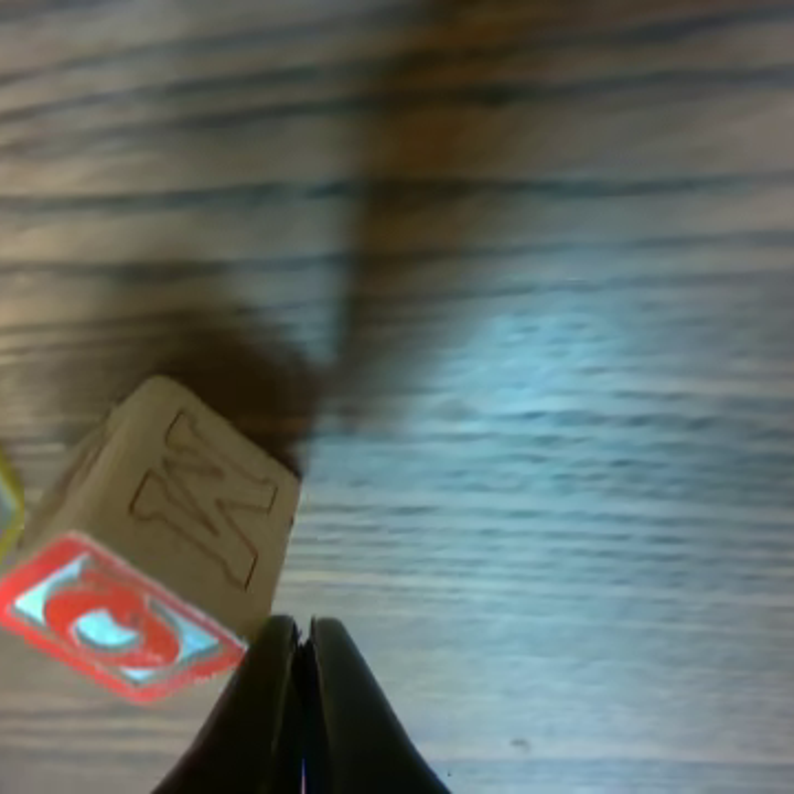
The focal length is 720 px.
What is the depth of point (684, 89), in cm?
6.8
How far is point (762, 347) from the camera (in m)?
0.083
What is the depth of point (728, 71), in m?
0.066
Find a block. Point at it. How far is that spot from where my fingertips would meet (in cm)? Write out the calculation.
Where the fingertips would meet: pixel (298, 657), depth ≈ 9.5 cm
Block: pixel (133, 594), depth ≈ 8.8 cm
Forward = object depth − fingertip depth = 8.8 − 9.5 = -0.7 cm
Right of the fingertips ≈ -2.0 cm
Down from the fingertips ≈ -1.0 cm
Straight-line distance = √(forward² + right² + down²) = √((-0.7)² + (-2.0)² + (-1.0)²) = 2.3 cm
